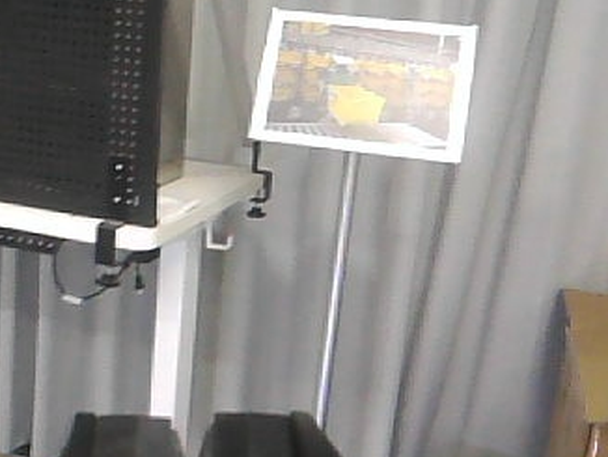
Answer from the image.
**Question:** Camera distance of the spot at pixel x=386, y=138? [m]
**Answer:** 1.302 m

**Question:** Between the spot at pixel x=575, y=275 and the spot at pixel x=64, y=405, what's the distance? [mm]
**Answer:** 1140 mm

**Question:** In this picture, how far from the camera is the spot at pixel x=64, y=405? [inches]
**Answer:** 82.2 in

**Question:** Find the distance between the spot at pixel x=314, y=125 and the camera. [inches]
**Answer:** 51.7 in

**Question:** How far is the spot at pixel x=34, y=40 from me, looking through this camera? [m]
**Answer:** 1.222 m

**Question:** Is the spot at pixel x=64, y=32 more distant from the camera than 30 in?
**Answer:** yes

